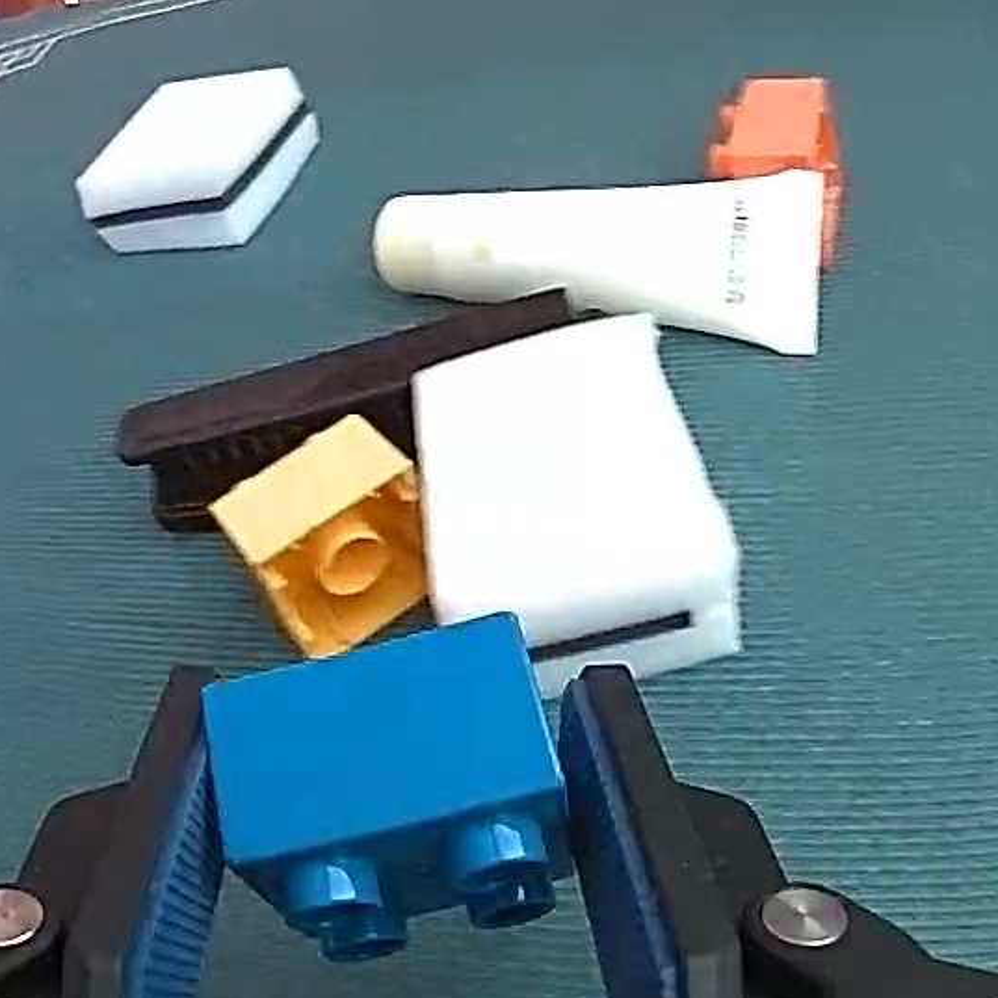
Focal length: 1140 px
After turning this image 90 degrees to the left, is the white tube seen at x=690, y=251 in the bottom or top half?
Options: bottom | top
top
If the camera faces along -z, as in OpenGL, which would have the smaller z coordinate, the blue brick seen at x=391, y=779 or the white tube?
Options: the white tube | the blue brick
the white tube
Dragging the yellow brick seen at x=318, y=528 to the left in the image: away from the centre or toward the centre?
Options: away from the centre | toward the centre
away from the centre
Measuring distance in pixels from the image's bottom edge, which of the yellow brick seen at x=318, y=528 or the white tube is farther?
Options: the white tube | the yellow brick
the white tube
Pulled directly away from the camera, would the white tube lead the way ahead of the blue brick seen at x=391, y=779?
Options: yes | no
yes
To switch this shot from landscape to portrait, suppose you rotate it a quarter turn to the left, counterclockwise. Would the blue brick seen at x=391, y=779 then sit above or below the white tube?
Options: below | above
below
